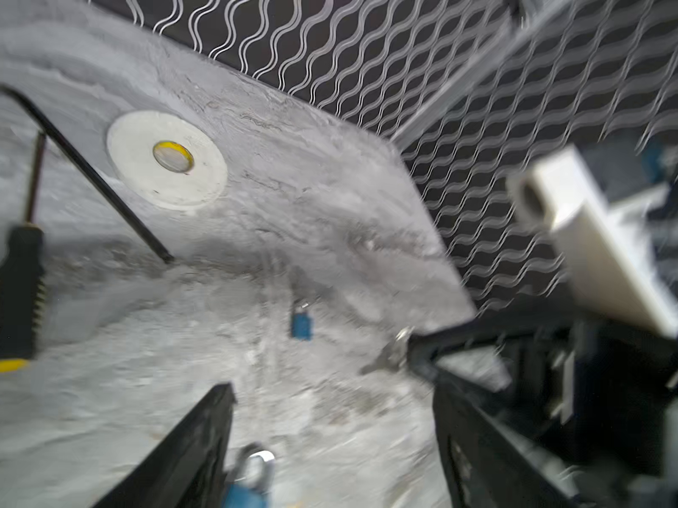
- end-effector offset to the tape roll at (166,157) (cm; count left and up and forward as positive): (18.5, 2.0, 26.2)
- remaining end effector advance to the black-and-yellow screwdriver at (16,291) (cm): 8.8
- the black-and-yellow screwdriver at (16,291) lateral offset from the jaws (cm; use signs: + is left): 20.1
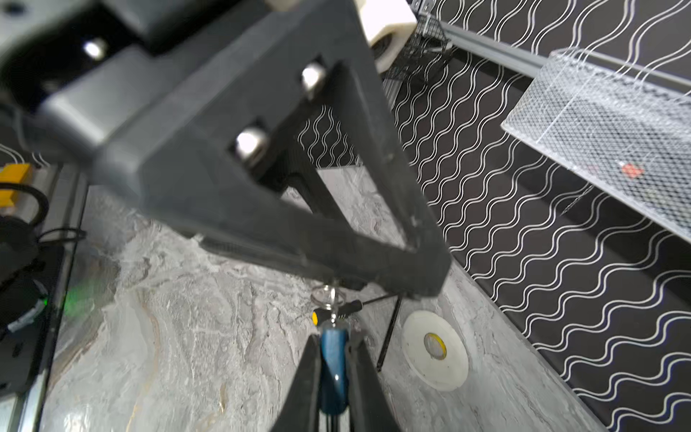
- end-effector offset to the tape roll at (435,353) (cm; use signs: + is left and up and forward): (-17.9, -30.5, 20.3)
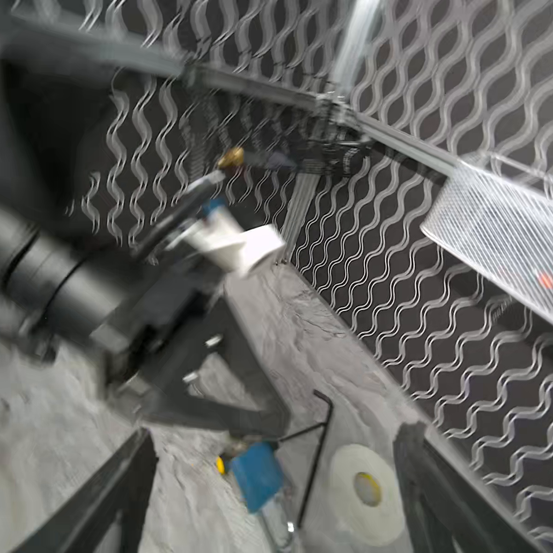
- end-effector offset to the tape roll at (366,498) (cm; positive means left and up and forward): (-13.2, -38.1, 19.1)
